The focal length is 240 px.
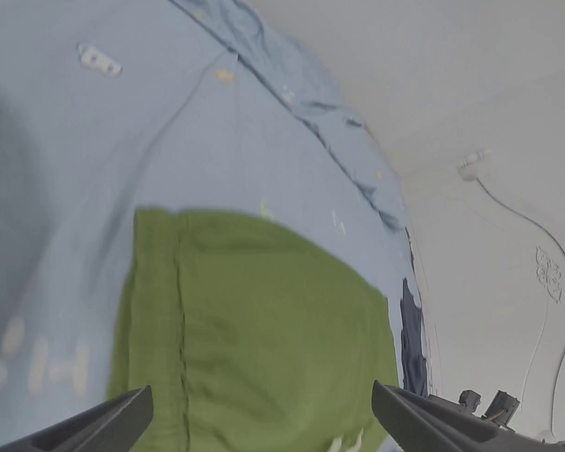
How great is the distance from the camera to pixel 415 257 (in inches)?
41.51

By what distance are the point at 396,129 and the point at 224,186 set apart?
1735mm

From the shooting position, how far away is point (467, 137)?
1215 millimetres

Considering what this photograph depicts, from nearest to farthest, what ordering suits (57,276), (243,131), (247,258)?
1. (57,276)
2. (247,258)
3. (243,131)

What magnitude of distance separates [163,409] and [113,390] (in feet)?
0.09

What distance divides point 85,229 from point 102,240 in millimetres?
12

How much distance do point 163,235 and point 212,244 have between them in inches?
1.47

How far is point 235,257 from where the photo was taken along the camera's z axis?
178mm

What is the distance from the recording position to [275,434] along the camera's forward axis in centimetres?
12.3

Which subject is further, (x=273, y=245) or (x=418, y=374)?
(x=418, y=374)

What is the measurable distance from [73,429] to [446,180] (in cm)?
147.7

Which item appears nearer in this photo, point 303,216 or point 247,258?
point 247,258

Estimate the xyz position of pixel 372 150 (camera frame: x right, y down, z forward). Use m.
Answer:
(0.275, -0.235, 0.718)

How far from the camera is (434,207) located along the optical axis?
1121 mm

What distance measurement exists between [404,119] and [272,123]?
1540 millimetres

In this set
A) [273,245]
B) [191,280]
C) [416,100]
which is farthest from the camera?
[416,100]

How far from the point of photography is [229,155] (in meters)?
0.26

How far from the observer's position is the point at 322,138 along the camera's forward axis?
21.45 inches

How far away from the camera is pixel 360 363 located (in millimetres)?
278

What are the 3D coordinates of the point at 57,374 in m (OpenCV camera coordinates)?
(-0.107, 0.065, 0.070)

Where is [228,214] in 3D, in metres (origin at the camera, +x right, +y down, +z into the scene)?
(-0.041, -0.009, 0.183)

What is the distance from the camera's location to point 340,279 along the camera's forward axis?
316 mm
